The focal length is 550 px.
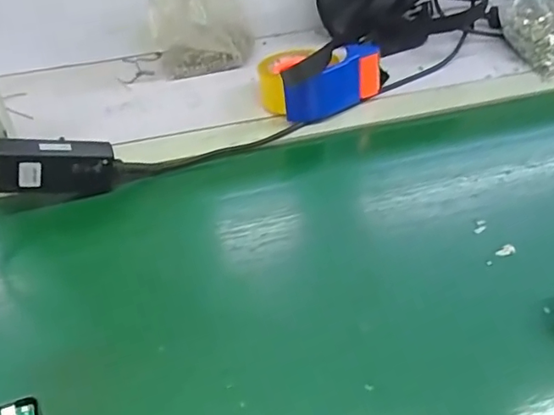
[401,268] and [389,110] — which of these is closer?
[401,268]

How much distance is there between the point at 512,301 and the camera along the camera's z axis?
50.8 centimetres

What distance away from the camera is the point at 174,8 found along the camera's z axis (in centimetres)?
71.6

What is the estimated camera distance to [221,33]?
78.5cm

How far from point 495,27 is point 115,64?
602 millimetres

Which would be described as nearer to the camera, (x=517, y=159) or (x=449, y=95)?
(x=517, y=159)

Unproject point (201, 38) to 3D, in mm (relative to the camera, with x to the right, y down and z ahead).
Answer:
(-106, -237, 767)

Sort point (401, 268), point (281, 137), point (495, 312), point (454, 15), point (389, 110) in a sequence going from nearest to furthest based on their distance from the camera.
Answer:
1. point (495, 312)
2. point (401, 268)
3. point (281, 137)
4. point (389, 110)
5. point (454, 15)

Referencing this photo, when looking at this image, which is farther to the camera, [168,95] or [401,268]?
[168,95]

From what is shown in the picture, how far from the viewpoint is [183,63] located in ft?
2.584

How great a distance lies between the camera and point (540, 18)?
2.599ft

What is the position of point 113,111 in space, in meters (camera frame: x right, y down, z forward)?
(-0.216, -0.127, 0.722)

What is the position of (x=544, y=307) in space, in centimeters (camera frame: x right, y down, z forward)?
(23.9, 9.0, 49.0)

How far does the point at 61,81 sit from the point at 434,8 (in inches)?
23.38

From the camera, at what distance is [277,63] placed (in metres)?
0.720

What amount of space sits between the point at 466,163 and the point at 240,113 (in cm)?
30.2

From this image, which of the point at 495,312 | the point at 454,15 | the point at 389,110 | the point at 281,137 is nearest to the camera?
the point at 495,312

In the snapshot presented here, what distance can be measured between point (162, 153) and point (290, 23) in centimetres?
33.2

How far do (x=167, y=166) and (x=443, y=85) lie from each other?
16.21 inches

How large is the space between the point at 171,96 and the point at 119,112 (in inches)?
2.84

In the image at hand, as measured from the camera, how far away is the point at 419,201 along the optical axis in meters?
0.602

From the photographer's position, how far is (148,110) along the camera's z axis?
72.4cm

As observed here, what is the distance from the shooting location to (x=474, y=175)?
2.034ft
